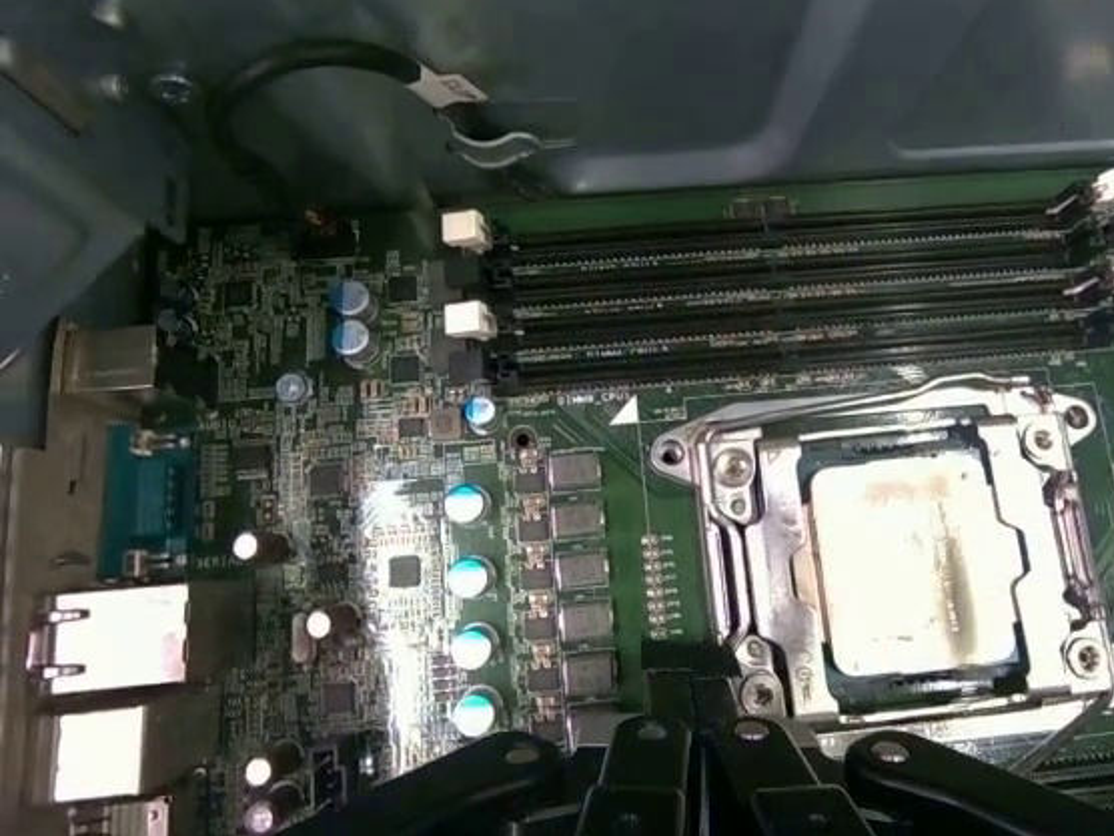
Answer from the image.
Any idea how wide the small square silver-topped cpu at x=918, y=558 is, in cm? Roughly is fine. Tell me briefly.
The small square silver-topped cpu at x=918, y=558 is approximately 4 centimeters in width.

